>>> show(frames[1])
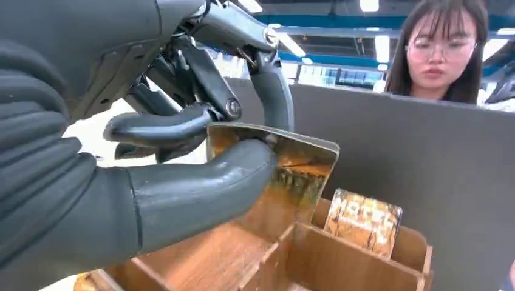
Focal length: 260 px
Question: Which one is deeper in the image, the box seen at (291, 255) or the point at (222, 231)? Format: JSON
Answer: {"value": "point at (222, 231)"}

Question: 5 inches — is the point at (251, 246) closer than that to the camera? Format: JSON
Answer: {"value": false}

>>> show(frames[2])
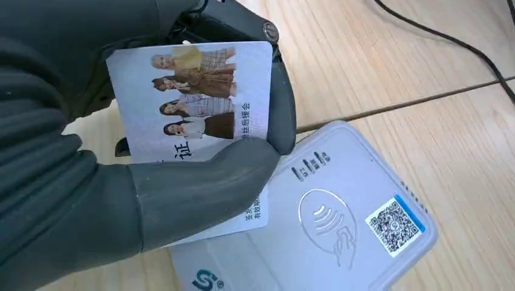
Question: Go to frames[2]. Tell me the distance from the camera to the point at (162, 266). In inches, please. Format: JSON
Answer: {"value_in": 5.4}

